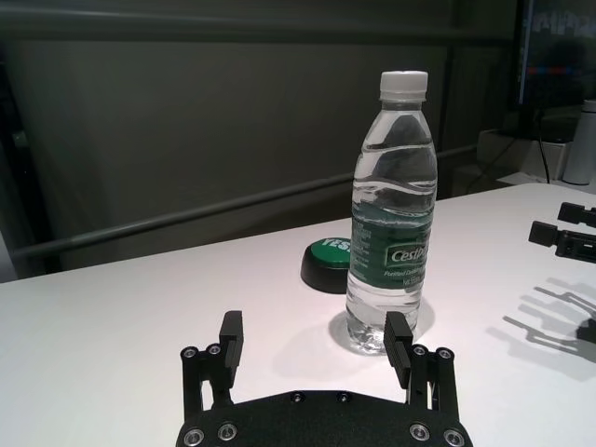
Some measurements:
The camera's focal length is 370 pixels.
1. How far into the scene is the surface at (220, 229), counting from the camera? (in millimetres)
1063 mm.
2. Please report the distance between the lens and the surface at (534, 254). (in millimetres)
480 mm.
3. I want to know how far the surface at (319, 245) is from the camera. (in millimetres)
436 mm.
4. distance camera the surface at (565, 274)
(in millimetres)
434 mm.
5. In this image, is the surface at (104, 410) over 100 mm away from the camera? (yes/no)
Yes.
